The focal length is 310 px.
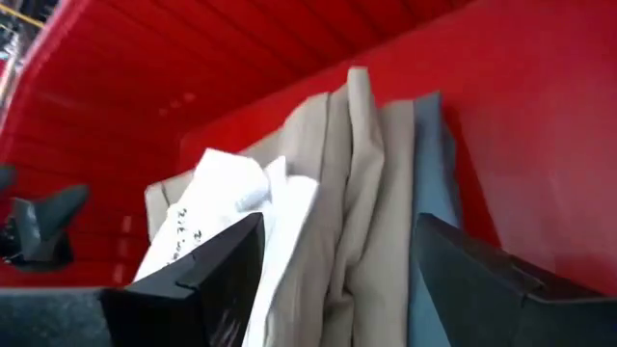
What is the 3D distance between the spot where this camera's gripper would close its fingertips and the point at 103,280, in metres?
0.349

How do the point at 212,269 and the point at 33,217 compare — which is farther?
the point at 33,217

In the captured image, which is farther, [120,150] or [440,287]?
[120,150]

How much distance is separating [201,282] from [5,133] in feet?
1.206

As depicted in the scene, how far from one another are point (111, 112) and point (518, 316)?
418 mm

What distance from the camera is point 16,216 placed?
26.8 centimetres

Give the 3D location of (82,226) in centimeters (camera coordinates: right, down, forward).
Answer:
(-25.0, 5.6, 33.7)

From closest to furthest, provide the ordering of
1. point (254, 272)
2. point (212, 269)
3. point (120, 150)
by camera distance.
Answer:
point (212, 269), point (254, 272), point (120, 150)

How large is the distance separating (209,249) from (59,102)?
1.185 ft

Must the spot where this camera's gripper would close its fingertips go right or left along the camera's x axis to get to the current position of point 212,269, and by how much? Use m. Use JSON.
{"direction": "left", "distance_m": 0.032}

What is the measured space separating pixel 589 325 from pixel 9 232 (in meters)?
0.372

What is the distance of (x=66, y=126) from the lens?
0.331 m

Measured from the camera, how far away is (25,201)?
0.268 meters

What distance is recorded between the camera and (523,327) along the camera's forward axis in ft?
0.205

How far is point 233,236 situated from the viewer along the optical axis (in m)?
0.084

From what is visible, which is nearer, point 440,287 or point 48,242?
point 440,287

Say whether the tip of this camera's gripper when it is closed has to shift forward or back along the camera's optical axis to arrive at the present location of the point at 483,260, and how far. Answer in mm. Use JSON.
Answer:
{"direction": "back", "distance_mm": 36}

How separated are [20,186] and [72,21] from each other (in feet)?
0.559

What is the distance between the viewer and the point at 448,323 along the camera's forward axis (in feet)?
0.296

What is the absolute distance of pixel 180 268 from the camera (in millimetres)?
66

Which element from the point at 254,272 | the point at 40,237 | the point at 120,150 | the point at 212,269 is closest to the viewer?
the point at 212,269

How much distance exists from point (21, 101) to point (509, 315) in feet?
1.377

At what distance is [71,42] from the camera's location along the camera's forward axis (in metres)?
0.270

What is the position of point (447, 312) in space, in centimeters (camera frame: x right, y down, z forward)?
(3.9, 4.0, 9.1)

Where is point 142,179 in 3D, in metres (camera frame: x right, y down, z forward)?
(-0.209, 0.006, 0.382)

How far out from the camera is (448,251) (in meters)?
0.087

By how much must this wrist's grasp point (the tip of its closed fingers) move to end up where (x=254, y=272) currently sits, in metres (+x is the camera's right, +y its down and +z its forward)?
(-0.028, 0.010, -0.017)
